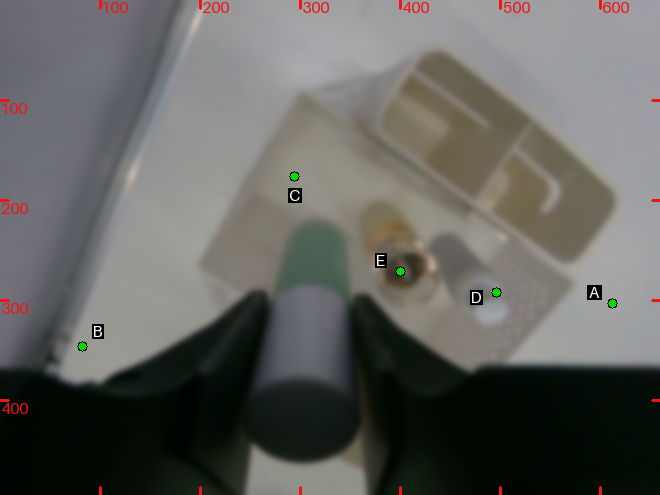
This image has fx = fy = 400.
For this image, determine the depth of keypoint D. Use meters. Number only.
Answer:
0.242
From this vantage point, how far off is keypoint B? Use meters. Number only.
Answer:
0.369
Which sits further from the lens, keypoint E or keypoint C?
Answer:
keypoint C
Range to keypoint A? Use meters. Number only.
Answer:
0.351
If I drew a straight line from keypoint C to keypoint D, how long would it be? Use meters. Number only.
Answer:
0.168
